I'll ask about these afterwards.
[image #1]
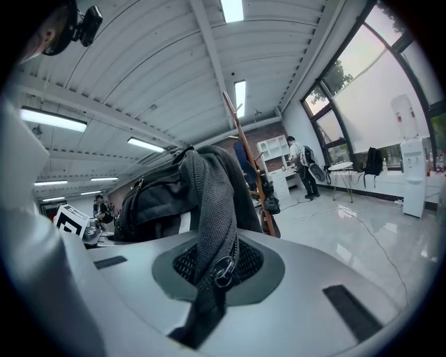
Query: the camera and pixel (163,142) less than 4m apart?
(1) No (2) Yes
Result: 2
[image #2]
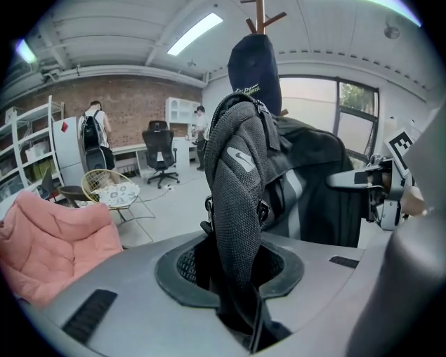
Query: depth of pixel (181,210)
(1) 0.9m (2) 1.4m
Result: 2
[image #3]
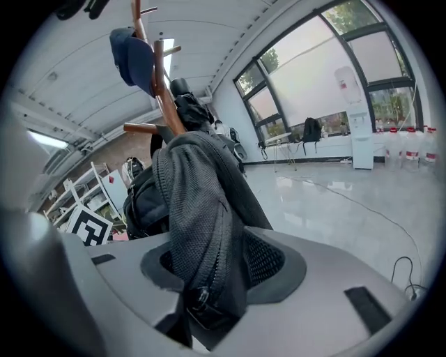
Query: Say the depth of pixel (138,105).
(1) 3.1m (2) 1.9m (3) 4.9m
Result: 2
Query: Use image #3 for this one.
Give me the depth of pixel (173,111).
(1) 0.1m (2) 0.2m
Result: 2
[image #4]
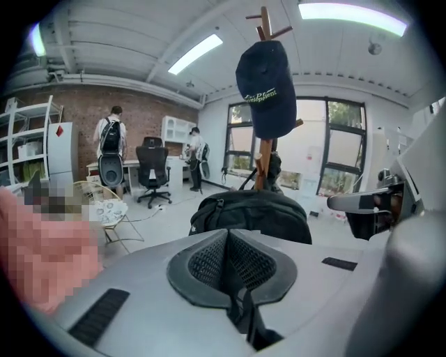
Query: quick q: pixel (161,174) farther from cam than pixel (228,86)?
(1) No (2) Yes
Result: 1
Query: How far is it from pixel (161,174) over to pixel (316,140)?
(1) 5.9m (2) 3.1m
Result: 2
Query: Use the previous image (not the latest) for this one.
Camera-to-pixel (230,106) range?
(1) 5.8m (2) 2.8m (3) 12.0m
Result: 2
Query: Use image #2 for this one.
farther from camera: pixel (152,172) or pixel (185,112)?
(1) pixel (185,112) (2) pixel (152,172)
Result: 1
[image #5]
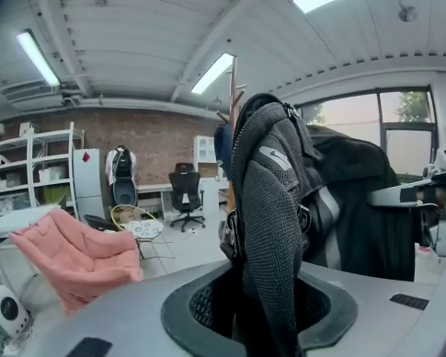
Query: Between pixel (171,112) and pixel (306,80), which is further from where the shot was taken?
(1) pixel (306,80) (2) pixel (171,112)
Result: 2
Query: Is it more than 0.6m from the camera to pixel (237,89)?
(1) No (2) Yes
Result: 2
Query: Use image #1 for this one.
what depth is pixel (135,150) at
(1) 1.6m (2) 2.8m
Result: 2
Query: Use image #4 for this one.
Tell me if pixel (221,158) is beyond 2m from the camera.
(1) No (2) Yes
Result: 2
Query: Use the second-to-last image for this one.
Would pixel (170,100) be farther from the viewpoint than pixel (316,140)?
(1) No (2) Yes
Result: 2
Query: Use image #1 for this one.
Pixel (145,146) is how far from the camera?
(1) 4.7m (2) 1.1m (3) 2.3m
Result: 3
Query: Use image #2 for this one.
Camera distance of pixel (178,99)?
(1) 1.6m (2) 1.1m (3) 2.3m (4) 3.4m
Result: 3
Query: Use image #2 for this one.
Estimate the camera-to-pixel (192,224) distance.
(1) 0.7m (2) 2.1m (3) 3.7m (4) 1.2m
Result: 4
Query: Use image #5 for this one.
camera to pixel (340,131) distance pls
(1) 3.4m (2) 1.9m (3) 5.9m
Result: 2
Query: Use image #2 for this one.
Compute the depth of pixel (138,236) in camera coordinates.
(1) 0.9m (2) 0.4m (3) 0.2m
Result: 1
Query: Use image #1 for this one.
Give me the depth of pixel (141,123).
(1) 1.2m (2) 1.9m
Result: 2
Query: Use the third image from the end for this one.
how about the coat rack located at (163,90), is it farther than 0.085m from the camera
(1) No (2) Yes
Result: 2
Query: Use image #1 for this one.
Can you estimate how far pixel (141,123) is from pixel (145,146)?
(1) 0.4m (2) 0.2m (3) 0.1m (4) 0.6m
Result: 4
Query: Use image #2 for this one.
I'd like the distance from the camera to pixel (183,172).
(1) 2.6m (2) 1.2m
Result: 1
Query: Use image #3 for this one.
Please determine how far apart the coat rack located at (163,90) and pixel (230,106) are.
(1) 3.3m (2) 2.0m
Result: 1
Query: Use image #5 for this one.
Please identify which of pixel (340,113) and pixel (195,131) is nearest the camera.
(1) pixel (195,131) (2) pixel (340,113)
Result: 2
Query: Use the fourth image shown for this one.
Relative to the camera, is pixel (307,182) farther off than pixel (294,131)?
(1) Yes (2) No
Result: 2
